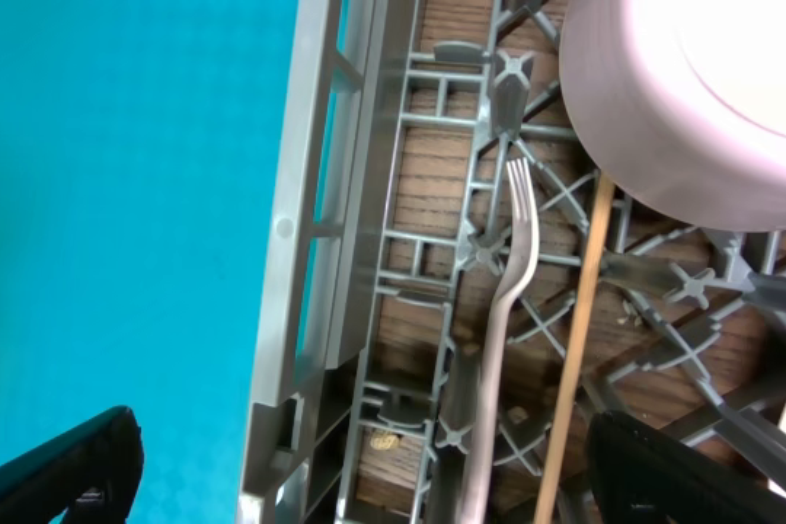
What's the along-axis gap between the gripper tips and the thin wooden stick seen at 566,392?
77 millimetres

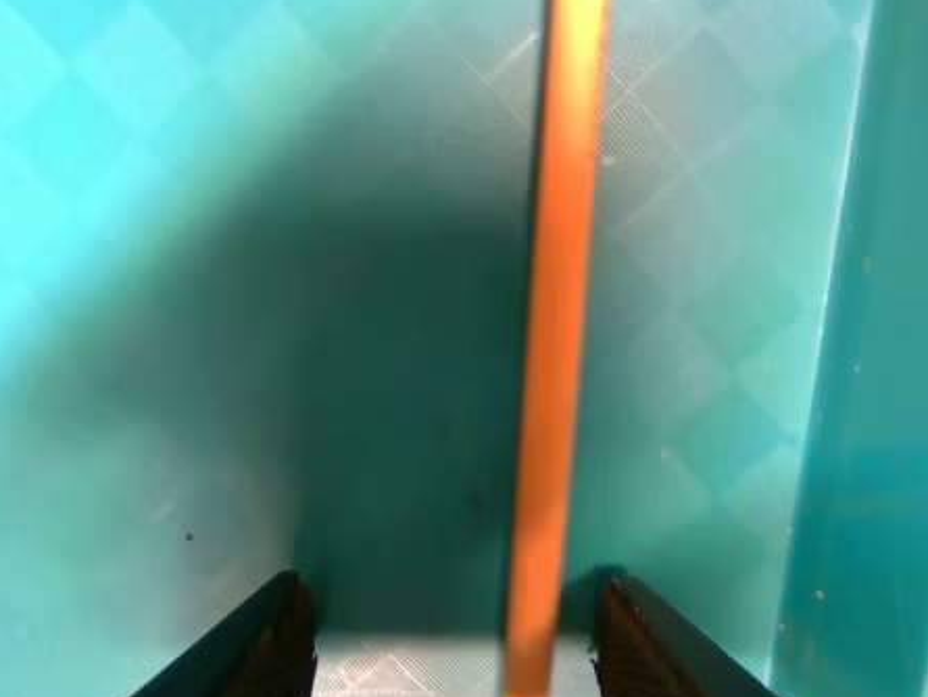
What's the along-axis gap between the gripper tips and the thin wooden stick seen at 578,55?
19 millimetres

